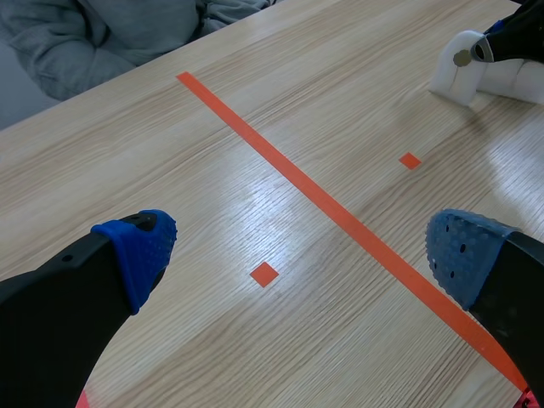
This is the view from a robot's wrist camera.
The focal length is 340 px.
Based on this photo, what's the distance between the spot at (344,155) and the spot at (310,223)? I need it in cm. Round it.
10 centimetres
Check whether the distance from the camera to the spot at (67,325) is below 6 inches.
yes
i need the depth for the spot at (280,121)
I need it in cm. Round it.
43 centimetres
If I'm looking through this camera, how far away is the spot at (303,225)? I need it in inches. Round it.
14 inches
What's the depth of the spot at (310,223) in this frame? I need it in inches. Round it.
14 inches
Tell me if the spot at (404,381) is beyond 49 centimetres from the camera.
no
